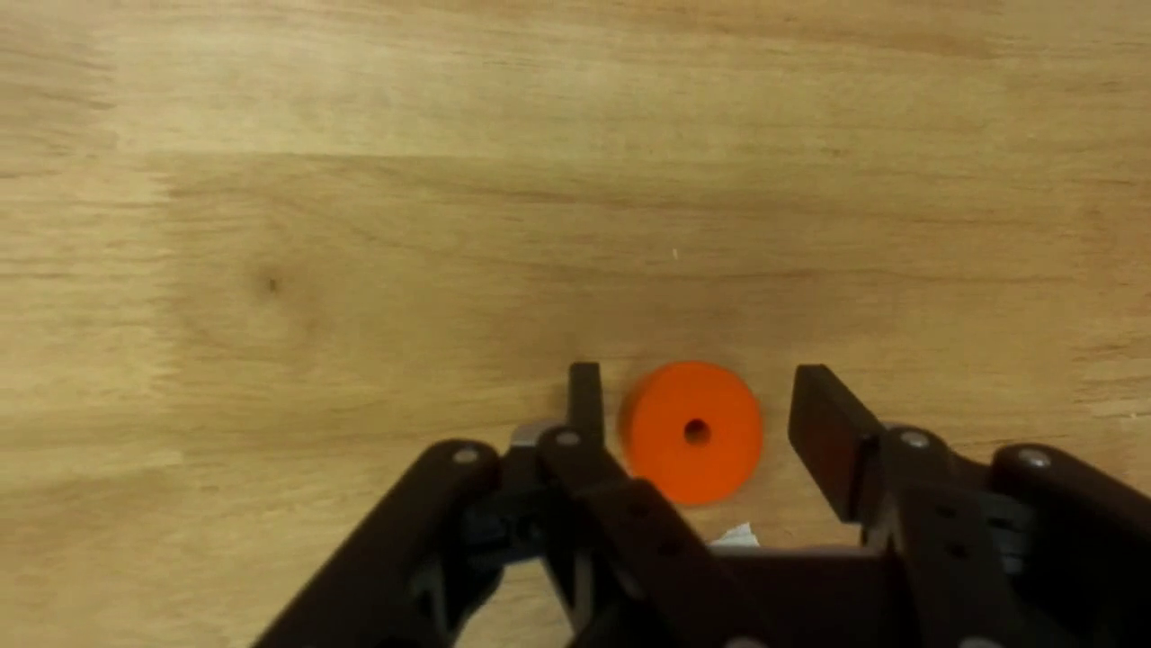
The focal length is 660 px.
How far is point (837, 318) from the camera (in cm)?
18.7
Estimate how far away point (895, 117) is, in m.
0.191
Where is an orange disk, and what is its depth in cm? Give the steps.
Position in the image: (696, 458)
Endpoints: (632, 387), (753, 473)
Size in the image = sqrt((753 - 632)^2 + (473 - 387)^2) = 148 px
Real size ≈ 3.8 cm
Depth = focal length * real size / size in the image = 660 * 3.8 / 148 = 16.9 cm
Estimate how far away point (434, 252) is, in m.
0.170
